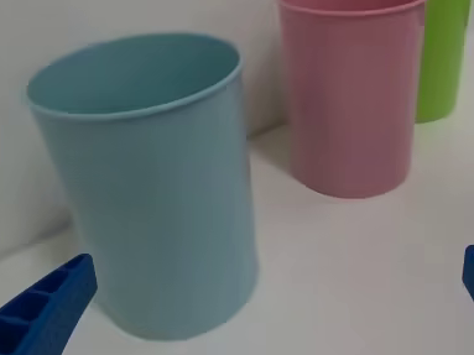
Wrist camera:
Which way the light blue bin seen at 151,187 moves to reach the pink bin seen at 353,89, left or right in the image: right.
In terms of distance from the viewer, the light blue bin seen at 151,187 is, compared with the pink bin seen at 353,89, closer.
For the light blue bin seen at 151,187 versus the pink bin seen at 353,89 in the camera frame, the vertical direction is down.
